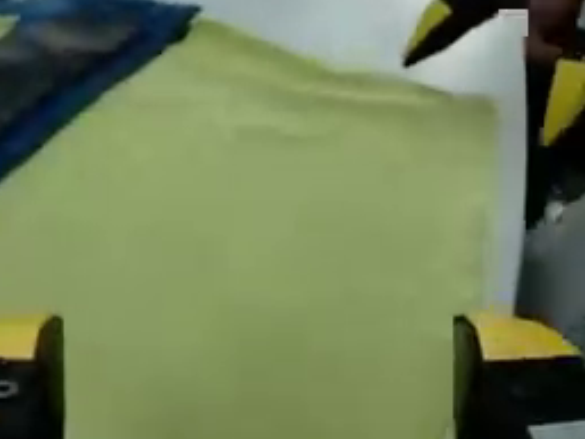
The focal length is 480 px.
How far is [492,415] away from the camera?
7.8cm

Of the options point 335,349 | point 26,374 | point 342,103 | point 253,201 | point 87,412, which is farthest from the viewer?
point 342,103

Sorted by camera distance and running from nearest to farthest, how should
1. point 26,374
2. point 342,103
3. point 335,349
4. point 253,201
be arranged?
point 26,374 < point 335,349 < point 253,201 < point 342,103

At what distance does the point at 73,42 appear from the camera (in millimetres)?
292

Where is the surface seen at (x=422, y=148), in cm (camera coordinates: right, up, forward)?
(7.9, 4.1, 28.3)

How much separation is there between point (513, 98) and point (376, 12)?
0.163 metres

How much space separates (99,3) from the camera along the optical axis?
336mm

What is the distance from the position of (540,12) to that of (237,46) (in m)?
0.212

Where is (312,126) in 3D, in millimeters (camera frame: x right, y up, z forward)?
(12, 55, 284)

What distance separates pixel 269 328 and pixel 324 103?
165mm

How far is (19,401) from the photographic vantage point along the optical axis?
76 millimetres

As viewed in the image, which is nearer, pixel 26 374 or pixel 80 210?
pixel 26 374

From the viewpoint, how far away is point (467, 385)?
0.098 meters

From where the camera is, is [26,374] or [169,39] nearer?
[26,374]

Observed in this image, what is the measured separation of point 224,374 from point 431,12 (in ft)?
0.839

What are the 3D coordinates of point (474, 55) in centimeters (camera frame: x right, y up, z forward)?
(16.5, 13.8, 38.9)

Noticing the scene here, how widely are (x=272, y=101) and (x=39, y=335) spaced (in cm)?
22.4

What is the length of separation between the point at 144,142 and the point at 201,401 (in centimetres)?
14.3

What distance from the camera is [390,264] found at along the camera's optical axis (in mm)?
221

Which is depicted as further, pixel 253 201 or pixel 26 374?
pixel 253 201

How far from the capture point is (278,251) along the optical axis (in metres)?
0.217

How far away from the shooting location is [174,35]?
0.323 m

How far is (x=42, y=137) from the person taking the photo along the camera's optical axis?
0.231m
